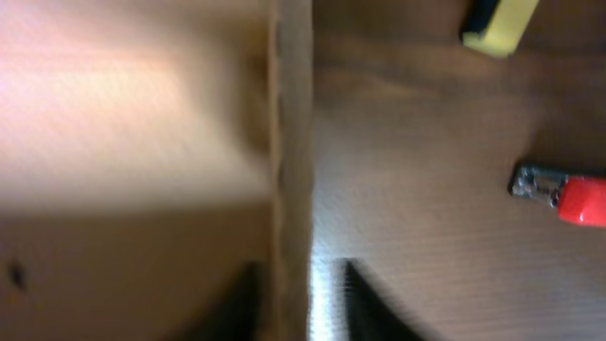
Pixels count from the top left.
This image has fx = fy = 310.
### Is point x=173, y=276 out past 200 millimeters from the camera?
No.

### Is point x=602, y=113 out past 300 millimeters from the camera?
No.

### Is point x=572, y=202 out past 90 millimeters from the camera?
Yes.

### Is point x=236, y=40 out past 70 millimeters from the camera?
Yes.

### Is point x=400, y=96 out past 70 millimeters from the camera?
Yes.

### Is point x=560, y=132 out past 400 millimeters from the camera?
No.

